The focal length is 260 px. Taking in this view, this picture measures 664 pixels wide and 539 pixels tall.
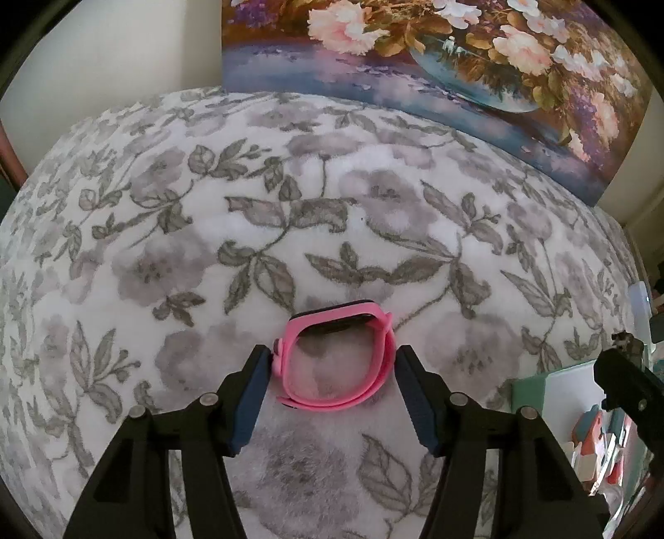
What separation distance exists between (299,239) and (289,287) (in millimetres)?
32

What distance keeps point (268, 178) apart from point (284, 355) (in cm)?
13.1

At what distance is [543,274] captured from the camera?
0.536ft

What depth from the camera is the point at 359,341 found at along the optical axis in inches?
5.25

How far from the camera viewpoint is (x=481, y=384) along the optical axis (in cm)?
12.6

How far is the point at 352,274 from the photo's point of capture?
0.486 ft

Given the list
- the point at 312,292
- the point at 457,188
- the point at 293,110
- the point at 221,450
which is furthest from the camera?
the point at 293,110

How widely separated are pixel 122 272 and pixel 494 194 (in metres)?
0.317

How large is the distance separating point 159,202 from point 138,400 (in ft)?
0.481

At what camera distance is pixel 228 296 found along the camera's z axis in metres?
0.137

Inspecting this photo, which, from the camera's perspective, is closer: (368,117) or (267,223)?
(267,223)

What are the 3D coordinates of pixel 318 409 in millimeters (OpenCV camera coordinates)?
(-6, 60, 114)

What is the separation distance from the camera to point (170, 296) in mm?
134

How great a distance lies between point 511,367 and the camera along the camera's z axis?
0.430 ft

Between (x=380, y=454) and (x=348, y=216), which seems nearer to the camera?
(x=380, y=454)

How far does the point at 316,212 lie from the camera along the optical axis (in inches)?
6.45

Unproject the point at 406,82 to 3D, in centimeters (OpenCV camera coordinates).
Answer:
(8.4, -22.6, 20.9)
